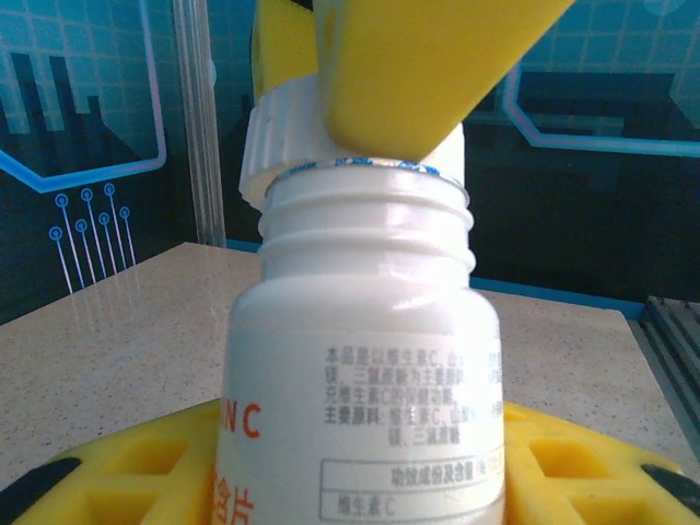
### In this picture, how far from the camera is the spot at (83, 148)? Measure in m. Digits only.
0.563

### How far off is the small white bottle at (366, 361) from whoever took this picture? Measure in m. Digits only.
0.048

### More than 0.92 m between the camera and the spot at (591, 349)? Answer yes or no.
no

